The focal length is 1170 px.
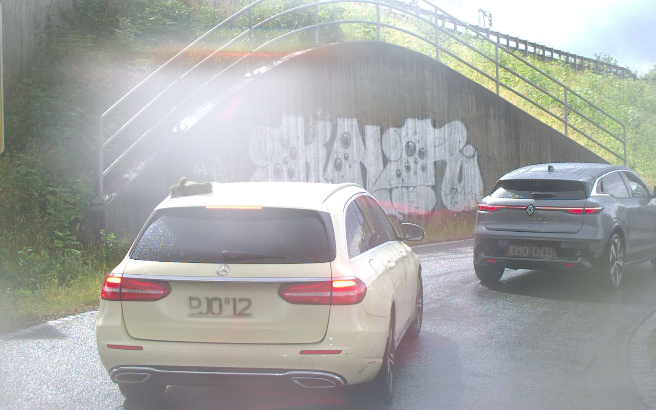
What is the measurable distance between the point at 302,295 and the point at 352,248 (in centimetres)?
52

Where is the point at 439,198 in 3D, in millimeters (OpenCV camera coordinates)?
(2293, -43, 23678)

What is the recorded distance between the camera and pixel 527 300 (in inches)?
543

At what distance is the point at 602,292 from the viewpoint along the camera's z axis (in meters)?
13.8

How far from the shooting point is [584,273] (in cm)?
1366

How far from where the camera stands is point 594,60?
63794mm

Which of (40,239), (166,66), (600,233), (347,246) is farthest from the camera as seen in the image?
(166,66)

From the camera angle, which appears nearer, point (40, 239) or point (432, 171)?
point (40, 239)

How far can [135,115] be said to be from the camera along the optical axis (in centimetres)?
1916

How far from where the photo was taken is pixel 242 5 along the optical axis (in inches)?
941

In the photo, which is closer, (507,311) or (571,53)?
(507,311)

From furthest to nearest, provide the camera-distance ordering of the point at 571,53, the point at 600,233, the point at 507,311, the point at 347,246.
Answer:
the point at 571,53 > the point at 600,233 > the point at 507,311 > the point at 347,246

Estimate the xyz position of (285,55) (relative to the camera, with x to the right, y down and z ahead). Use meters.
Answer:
(-0.74, -2.67, 21.67)

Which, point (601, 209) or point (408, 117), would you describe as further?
point (408, 117)

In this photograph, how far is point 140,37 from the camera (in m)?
21.1

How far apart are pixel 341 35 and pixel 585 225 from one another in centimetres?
980

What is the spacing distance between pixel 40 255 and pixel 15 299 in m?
2.72

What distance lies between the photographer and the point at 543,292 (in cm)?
1405

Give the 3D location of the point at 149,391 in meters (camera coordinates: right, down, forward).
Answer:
(-1.02, 1.10, 6.77)

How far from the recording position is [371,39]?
2319cm

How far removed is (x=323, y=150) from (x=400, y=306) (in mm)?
13794

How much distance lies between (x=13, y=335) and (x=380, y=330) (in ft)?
18.0

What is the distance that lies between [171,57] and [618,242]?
32.9ft
